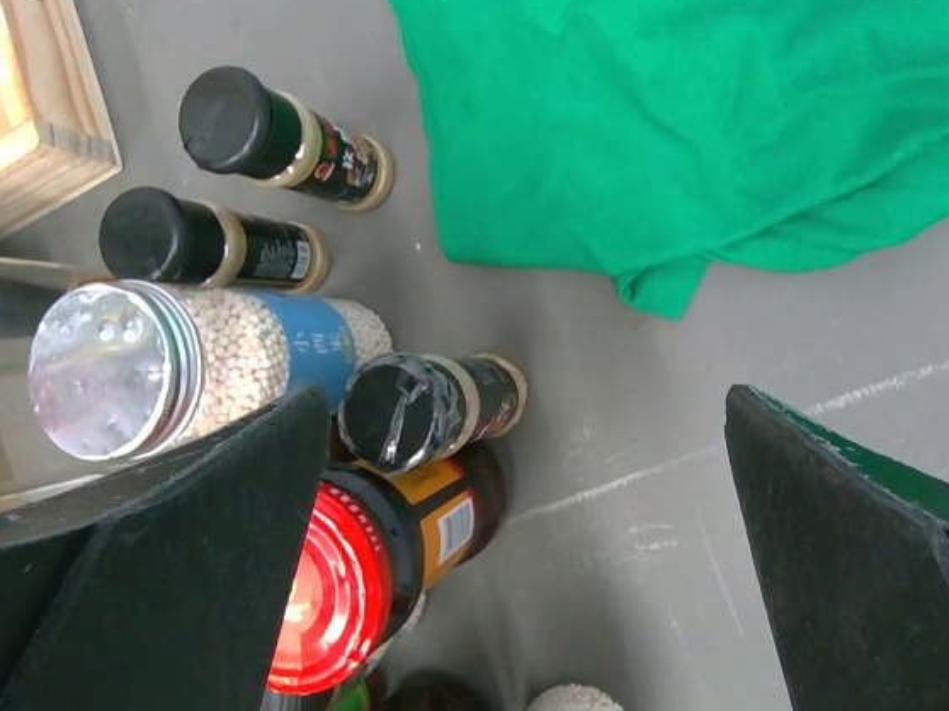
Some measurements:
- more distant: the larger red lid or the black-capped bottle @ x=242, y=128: The black-capped bottle.
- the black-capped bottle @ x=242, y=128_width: 36 mm.
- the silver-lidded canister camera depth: 205 mm.
